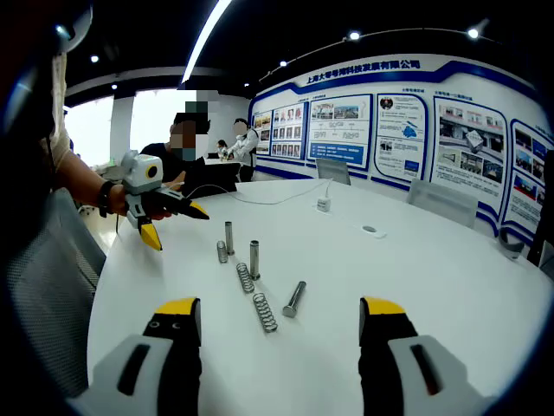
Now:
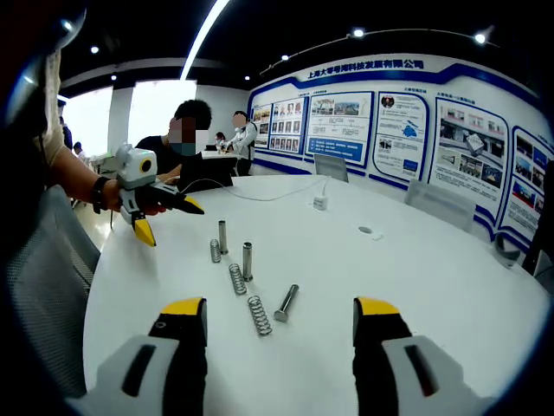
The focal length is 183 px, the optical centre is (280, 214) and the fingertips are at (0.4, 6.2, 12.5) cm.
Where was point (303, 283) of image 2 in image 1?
[309, 280]
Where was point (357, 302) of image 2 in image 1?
[364, 301]
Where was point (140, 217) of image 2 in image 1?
[146, 221]
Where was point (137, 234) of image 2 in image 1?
[143, 238]
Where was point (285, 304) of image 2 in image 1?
[293, 300]
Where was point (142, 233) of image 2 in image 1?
[148, 237]
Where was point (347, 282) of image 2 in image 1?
[352, 280]
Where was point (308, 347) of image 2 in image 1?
[315, 343]
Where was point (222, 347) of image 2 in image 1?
[223, 346]
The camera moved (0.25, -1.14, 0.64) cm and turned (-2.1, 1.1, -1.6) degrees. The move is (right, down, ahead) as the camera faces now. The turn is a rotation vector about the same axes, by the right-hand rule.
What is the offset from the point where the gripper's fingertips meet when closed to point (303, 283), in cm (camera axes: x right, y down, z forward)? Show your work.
Same point in image 1: (309, 280)
Lens distortion: small
Without the rotation = (309, 280) rotated by (2.1, -1.1, 1.6) degrees = (303, 273)
Disparity in y = 273 - 283 = -10 px
Pixels from centre = 273 - 214 = 59 px
Depth = (focal length * move down - pixels from centre * move ahead) / disparity = (183 * (-1.14) - 59 * 0.64) / (-10) = (-208.62 - 37.76) / (-10) = -246.38 / (-10) = 24.6 cm
Right of the camera ≈ 3.3 cm
Down from the camera ≈ 9.9 cm
Offset = (right, down, depth) - fingertips = (3.3, 9.9, 24.6) - (0.4, 6.2, 12.5) = (2.9, 3.7, 12.1) cm
If I closed now, would that point be between the fingertips? no
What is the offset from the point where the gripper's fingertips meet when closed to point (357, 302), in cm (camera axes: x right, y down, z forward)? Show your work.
Same point in image 1: (364, 301)
Lens distortion: too large to triangulate
Estimated depth ≈ 13.2 cm
Right of the camera ≈ 6.5 cm
Down from the camera ≈ 7.4 cm
Offset = (right, down, depth) - fingertips = (6.5, 7.4, 13.2) - (0.4, 6.2, 12.5) = (6.1, 1.2, 0.7) cm
If I closed now, would that point be between the fingertips? no
